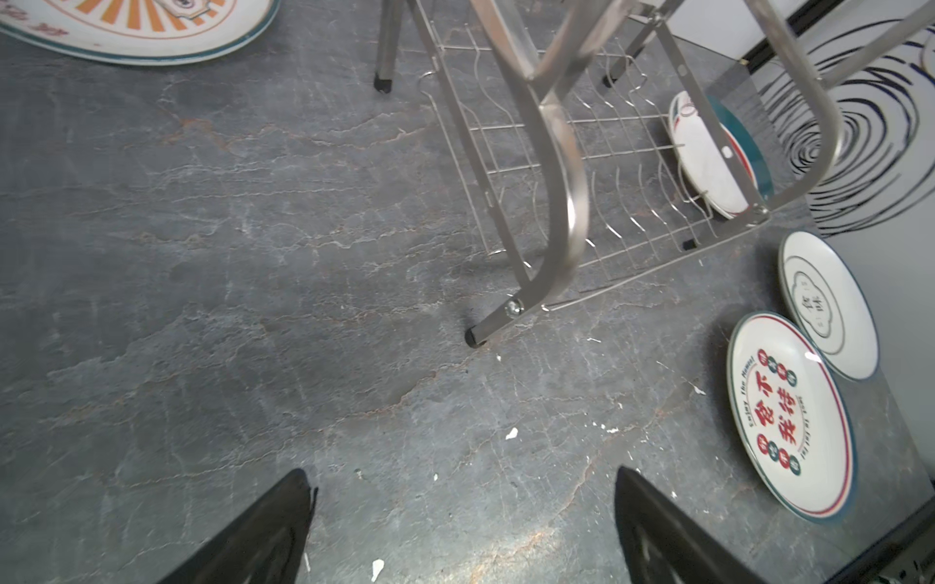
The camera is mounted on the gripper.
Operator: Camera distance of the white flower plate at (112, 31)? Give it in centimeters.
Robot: 22.1 cm
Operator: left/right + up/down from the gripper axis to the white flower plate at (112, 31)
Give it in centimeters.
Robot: Left by 23.4 cm, up by 13.8 cm
